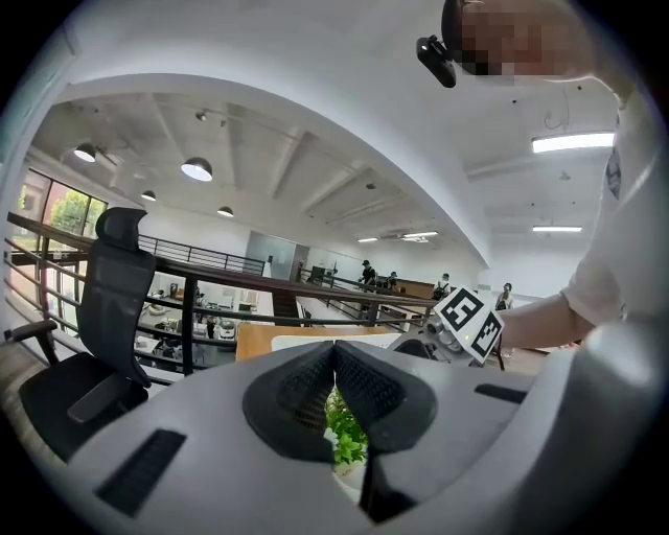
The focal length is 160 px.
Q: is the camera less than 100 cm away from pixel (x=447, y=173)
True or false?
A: False.
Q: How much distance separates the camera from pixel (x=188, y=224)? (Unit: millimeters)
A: Somewhere near 4584 mm.
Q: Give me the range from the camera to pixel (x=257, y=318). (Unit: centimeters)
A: The camera is 84.9 cm from pixel (x=257, y=318).
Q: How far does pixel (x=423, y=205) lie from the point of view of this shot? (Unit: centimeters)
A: I'd estimate 167.3 cm.
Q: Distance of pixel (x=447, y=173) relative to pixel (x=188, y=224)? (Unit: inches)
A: It's about 300.4 in.
